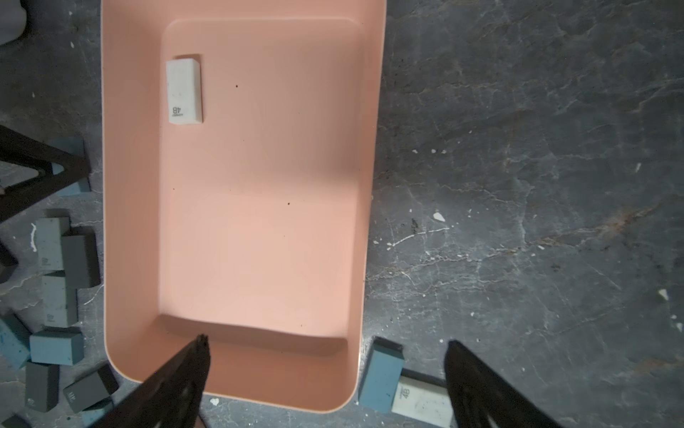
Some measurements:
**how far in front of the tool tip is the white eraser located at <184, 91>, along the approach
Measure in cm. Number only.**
14.7

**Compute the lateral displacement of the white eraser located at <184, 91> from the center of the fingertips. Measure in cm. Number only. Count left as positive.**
11.7

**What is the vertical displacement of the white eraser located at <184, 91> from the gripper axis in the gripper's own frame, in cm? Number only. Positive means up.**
8.4

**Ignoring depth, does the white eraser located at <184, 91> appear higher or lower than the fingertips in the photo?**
higher

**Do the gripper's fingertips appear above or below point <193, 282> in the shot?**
below

